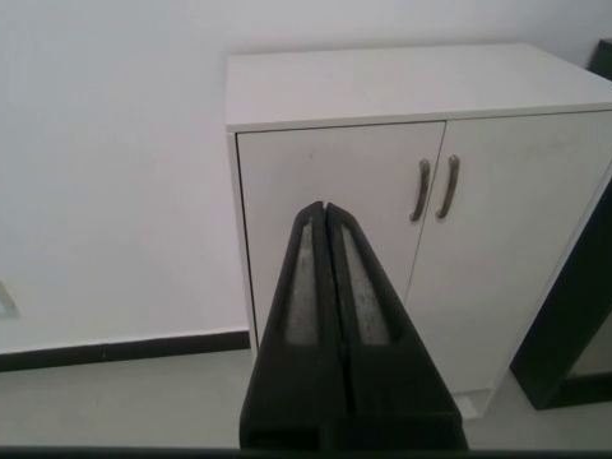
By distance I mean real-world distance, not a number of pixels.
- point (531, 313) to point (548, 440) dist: 40.3 cm
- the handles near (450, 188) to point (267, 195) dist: 21.4 cm
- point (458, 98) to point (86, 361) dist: 95.9 cm
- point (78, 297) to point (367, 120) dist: 73.0 cm
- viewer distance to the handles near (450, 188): 49.3 cm
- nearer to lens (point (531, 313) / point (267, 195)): Point (267, 195)
